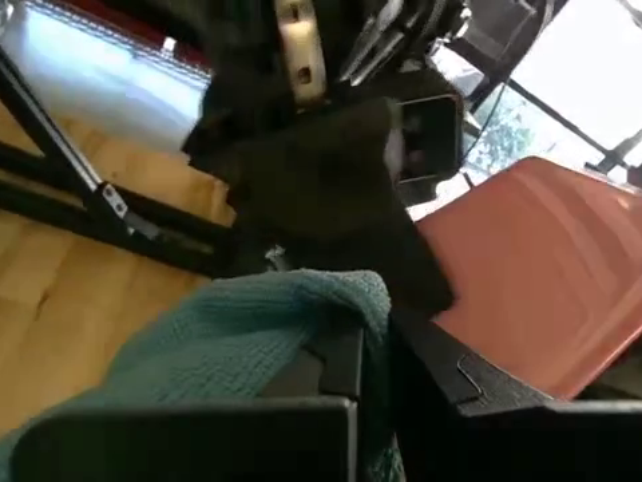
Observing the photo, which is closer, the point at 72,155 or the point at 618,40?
the point at 72,155

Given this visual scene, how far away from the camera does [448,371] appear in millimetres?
67

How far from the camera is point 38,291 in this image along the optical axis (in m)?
0.379

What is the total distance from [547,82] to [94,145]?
3.102m

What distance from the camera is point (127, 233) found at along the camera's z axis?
453mm

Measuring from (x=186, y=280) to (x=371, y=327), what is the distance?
0.408 metres

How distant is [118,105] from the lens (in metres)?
0.592

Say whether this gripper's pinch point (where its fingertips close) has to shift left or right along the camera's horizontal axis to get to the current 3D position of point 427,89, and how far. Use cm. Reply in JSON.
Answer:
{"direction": "right", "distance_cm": 3.2}

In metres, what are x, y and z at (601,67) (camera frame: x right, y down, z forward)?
(1.849, -1.144, 2.766)

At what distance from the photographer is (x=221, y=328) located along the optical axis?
0.336 ft

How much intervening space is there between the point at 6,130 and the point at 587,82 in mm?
3312

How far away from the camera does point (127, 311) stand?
41.0 cm

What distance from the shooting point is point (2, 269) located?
0.375m

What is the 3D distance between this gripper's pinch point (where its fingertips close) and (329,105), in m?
0.069

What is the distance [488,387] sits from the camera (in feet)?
0.204

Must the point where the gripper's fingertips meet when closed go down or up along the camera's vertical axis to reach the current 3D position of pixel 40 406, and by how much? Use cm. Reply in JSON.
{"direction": "down", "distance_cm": 10.2}

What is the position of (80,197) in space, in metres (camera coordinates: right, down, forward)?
(-0.225, -0.041, 0.417)

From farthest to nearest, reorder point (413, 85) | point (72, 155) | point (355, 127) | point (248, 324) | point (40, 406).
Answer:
point (72, 155) > point (40, 406) > point (413, 85) > point (355, 127) > point (248, 324)

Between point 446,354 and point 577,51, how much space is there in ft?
11.124

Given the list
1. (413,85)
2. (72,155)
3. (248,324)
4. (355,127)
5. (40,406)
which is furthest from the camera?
(72,155)

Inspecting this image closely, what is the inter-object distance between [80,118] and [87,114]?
1.4 centimetres

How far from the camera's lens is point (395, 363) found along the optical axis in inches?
3.31

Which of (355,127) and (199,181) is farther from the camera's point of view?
(199,181)

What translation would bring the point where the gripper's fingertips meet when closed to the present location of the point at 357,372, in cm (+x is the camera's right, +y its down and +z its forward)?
(-1.0, 0.1, -4.1)

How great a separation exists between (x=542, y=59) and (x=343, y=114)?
10.706 ft

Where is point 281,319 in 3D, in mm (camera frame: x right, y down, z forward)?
(-9, 18, 98)

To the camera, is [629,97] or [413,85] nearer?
[413,85]
